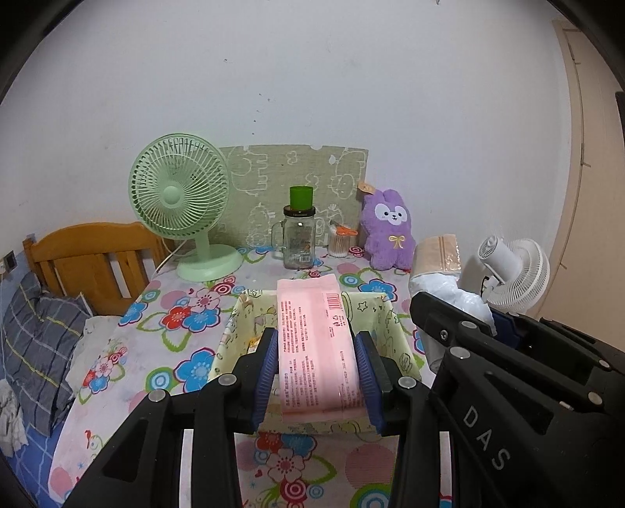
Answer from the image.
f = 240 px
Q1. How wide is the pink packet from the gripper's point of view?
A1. 3.7 cm

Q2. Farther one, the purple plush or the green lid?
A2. the purple plush

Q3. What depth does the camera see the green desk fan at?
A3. 35.3 cm

